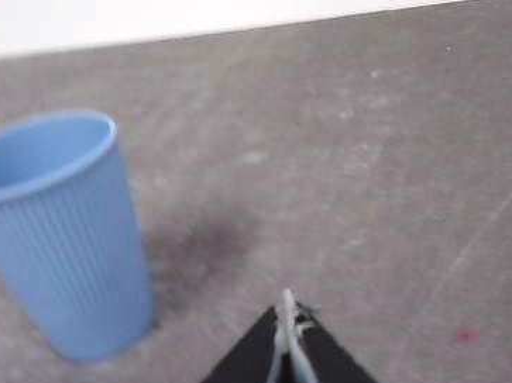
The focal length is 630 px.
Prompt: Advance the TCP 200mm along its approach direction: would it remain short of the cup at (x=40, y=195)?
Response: No

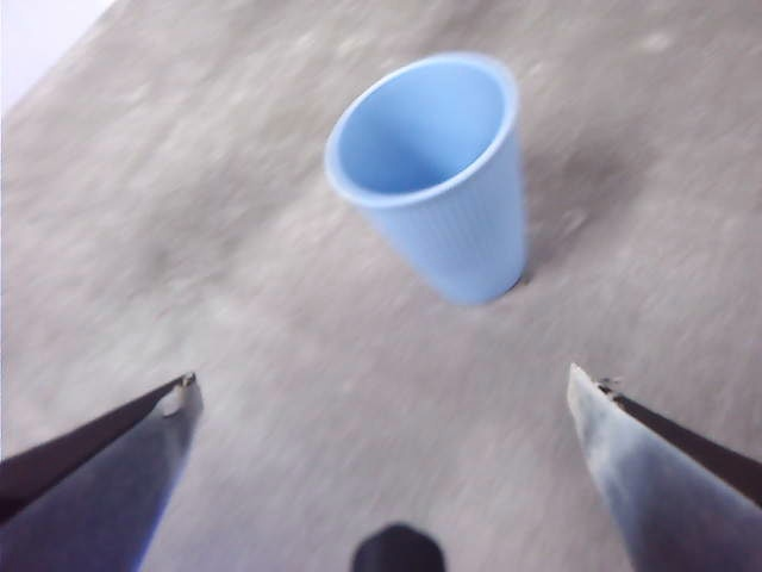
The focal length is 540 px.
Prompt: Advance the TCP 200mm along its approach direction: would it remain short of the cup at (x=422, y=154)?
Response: No

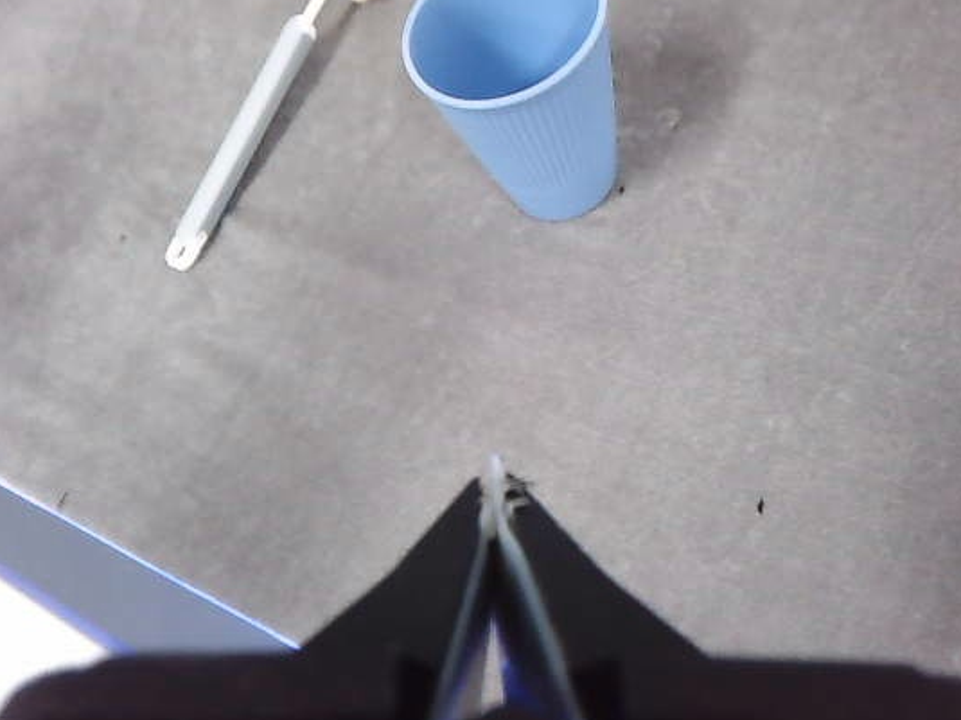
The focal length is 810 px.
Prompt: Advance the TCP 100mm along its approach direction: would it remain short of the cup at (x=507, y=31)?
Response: Yes

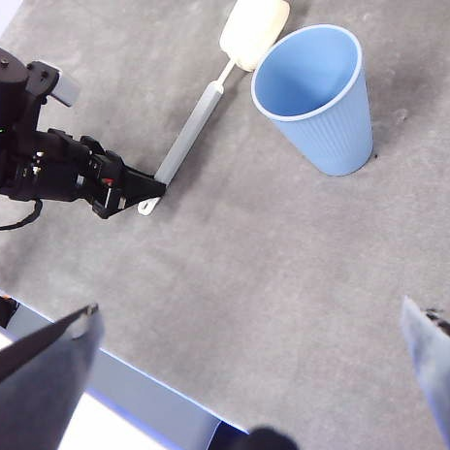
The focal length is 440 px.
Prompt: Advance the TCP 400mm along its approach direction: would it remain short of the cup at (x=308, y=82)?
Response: No

